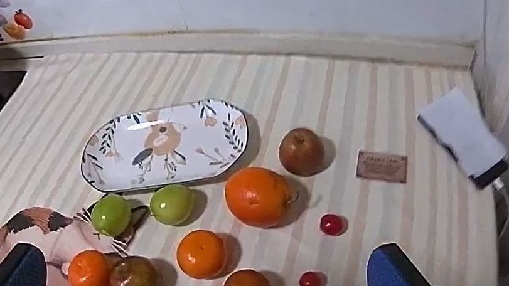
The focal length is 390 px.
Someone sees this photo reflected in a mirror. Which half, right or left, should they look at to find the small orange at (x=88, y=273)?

right

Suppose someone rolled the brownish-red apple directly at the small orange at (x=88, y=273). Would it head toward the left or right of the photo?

left

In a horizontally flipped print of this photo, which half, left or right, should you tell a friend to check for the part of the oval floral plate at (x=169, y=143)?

right

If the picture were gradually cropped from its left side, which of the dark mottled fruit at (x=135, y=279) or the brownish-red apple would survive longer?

the brownish-red apple

